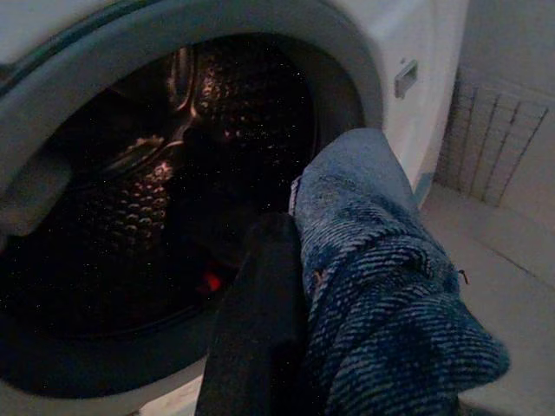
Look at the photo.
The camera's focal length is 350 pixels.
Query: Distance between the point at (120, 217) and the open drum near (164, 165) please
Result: 131 mm
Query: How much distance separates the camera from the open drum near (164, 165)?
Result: 675 mm
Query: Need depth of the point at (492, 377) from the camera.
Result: 54 mm
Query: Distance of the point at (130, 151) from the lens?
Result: 658 mm
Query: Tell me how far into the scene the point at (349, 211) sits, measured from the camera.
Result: 71 mm
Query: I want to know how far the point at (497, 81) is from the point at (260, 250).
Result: 489 mm
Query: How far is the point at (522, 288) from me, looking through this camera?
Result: 613 mm
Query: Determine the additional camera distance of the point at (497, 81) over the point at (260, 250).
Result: 368 mm
